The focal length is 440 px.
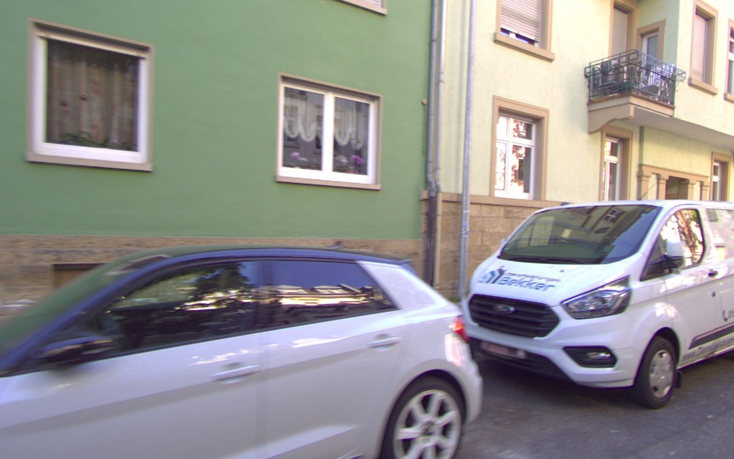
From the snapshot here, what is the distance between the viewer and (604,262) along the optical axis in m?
4.16

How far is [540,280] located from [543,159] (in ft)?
22.5

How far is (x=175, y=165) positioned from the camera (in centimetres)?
599

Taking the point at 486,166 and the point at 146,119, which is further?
the point at 486,166

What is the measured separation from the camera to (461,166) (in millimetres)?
8613

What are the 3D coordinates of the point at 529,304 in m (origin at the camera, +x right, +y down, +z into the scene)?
(1.53, 0.68, 4.20)

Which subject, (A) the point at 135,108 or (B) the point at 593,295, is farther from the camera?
(A) the point at 135,108

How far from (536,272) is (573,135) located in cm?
793

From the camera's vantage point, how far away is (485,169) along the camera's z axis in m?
9.35

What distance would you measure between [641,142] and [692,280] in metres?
9.54

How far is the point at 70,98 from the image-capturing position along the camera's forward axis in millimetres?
5713

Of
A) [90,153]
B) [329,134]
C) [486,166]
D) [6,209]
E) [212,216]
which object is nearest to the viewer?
[6,209]

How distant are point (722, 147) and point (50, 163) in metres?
19.3

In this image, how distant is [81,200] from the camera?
5.38m

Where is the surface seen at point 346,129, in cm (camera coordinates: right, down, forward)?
(-39, -174, 791)

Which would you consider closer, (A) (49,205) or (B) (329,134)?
(A) (49,205)

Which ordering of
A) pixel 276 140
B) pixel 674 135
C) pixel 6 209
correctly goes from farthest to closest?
pixel 674 135 → pixel 276 140 → pixel 6 209

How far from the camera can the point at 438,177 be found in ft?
28.5

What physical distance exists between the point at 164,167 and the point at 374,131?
364cm

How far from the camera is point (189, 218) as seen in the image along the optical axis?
6109 mm

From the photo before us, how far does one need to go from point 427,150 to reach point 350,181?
5.82ft

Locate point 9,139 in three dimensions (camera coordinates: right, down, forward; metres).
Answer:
(-4.21, -1.01, 4.95)

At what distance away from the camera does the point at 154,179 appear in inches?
231
